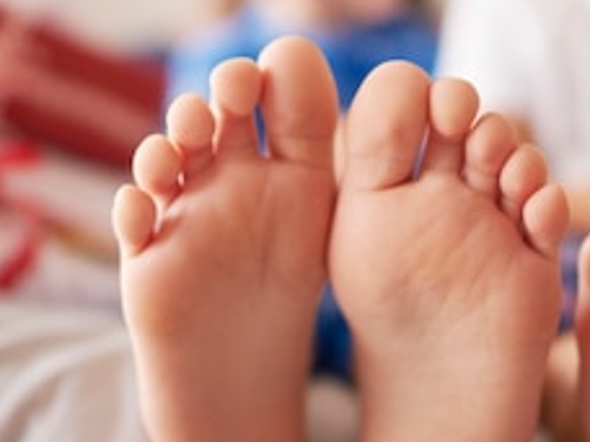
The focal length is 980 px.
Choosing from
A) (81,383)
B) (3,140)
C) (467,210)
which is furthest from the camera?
(3,140)

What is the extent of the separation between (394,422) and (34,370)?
0.22 m

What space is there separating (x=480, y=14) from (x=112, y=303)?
1.58 ft

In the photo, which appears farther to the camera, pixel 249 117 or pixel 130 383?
pixel 130 383

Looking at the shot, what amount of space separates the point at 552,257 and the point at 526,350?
50mm

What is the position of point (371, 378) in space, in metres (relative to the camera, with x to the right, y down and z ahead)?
(0.04, 0.09, 0.56)

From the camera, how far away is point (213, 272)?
52 centimetres

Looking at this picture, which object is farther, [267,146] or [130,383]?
[130,383]

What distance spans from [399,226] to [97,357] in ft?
0.80

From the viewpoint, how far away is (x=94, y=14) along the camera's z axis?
7.27 ft

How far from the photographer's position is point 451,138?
51cm

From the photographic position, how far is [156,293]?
504mm

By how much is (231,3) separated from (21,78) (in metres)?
0.53

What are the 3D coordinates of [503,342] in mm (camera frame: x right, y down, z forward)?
(108, 63, 515)

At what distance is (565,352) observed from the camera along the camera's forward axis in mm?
717

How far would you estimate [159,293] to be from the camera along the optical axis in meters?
0.50

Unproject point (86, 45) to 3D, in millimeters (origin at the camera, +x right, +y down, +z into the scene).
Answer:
(-280, -237, 1308)

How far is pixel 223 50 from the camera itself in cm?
126

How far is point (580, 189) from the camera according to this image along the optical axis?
0.82 meters

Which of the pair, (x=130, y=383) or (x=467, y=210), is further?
(x=130, y=383)

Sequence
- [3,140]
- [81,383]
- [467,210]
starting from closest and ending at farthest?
[467,210], [81,383], [3,140]

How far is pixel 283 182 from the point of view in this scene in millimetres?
521

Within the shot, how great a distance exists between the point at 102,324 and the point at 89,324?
0.08 ft
